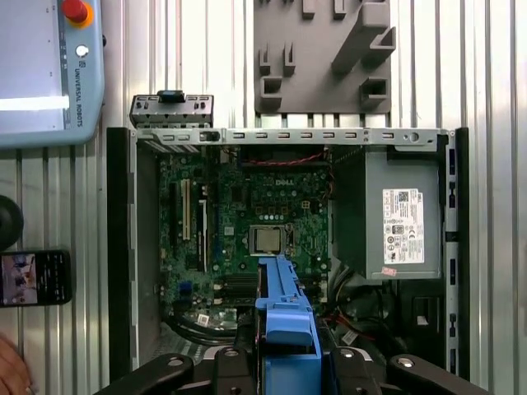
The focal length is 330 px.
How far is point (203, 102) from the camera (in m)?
0.353
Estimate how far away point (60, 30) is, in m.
0.443
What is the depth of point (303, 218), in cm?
47.3
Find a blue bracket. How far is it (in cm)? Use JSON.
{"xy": [284, 306], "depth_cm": 14.3}
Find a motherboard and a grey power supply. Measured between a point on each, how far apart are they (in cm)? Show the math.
Motherboard: at (264, 215), depth ≈ 46.6 cm
Grey power supply: at (402, 216), depth ≈ 33.5 cm
Difference in the image plane ≈ 14.2 cm
Depth difference = 46.6 − 33.5 = 13.1 cm
Straight-line distance = √(difference in the image plane² + depth difference²) = √(14.2² + 13.1²) = 19.3 cm
